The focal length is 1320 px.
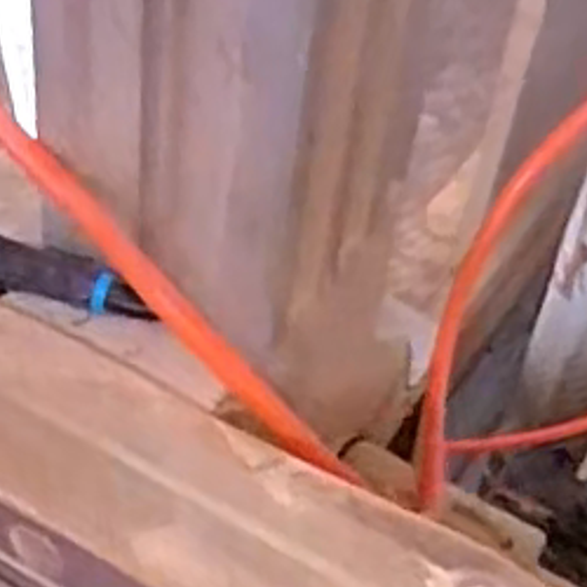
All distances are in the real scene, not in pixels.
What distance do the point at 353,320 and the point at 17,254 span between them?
0.097 m

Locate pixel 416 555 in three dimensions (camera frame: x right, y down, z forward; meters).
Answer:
(0.025, 0.052, 0.266)

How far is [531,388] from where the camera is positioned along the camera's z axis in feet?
3.206

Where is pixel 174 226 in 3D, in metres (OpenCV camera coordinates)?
(-0.027, -0.015, 0.303)

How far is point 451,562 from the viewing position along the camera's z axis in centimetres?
26.7

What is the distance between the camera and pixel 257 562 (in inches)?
10.34

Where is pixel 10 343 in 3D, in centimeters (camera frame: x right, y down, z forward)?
(-6.4, 1.1, 29.5)

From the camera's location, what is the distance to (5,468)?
0.276 metres

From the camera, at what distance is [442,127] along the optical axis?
131.2 centimetres

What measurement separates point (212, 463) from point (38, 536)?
0.145 feet

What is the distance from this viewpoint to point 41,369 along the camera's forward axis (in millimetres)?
291

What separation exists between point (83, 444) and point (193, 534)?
3.2cm

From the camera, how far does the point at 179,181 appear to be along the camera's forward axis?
298 millimetres

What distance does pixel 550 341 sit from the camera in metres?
0.949

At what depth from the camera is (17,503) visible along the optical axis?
0.280 metres
